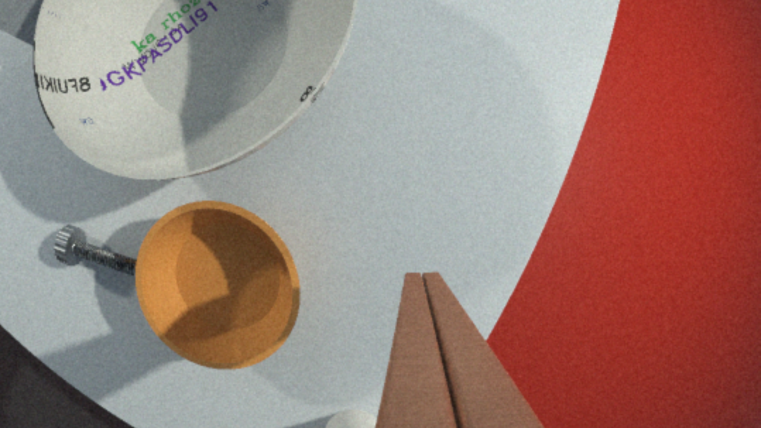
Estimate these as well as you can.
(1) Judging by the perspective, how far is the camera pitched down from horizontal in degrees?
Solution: 81 deg
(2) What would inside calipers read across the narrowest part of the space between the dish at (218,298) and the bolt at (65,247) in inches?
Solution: 0.4 in
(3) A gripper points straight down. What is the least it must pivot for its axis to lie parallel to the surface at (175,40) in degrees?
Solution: 90 deg
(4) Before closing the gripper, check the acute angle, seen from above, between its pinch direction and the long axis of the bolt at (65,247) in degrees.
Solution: 13 deg
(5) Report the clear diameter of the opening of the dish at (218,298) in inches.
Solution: 2.5 in
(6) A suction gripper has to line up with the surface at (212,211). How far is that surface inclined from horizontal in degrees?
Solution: 69 deg
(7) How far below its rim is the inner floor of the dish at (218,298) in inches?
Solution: 0.8 in
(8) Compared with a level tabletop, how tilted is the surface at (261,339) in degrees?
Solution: 71 deg
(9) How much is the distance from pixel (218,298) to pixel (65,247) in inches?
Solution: 3.1 in
